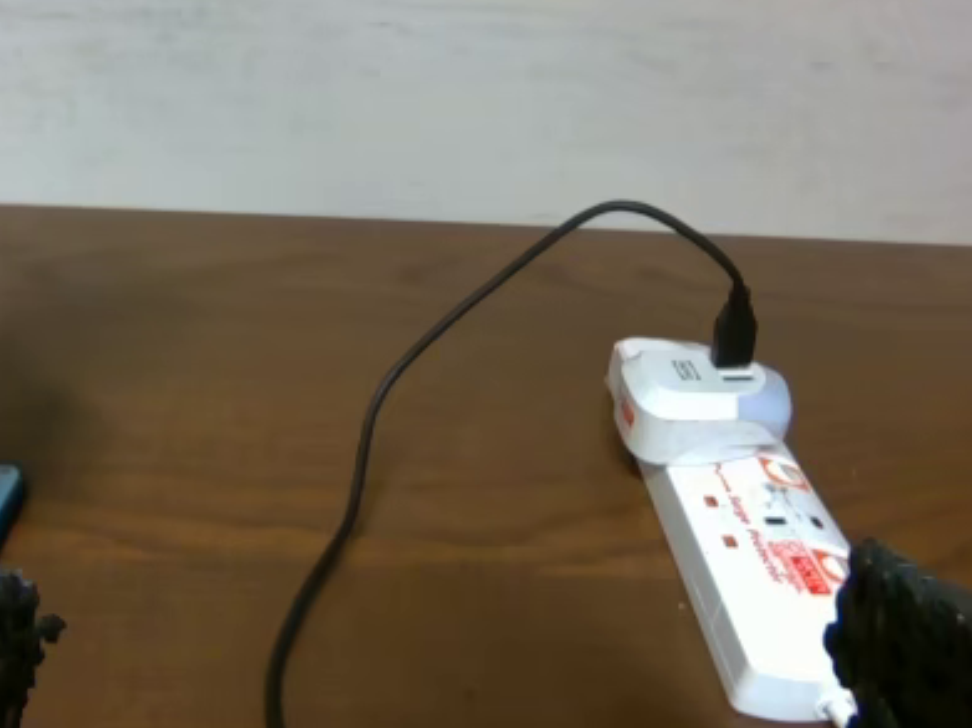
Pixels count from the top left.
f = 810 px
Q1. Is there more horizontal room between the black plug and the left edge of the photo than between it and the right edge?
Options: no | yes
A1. yes

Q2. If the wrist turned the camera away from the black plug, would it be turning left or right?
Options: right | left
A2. left

